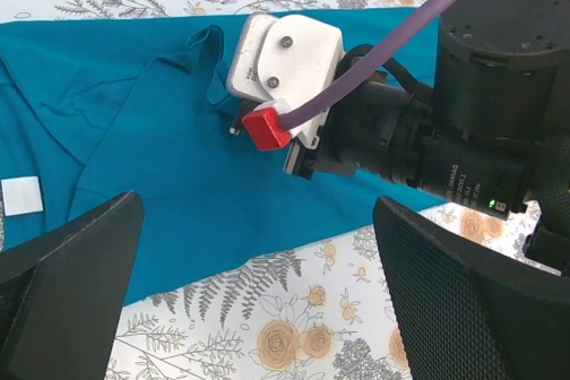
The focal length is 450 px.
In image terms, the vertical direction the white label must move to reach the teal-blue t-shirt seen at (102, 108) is up.
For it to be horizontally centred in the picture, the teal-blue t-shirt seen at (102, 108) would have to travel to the right.
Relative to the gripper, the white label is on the left.
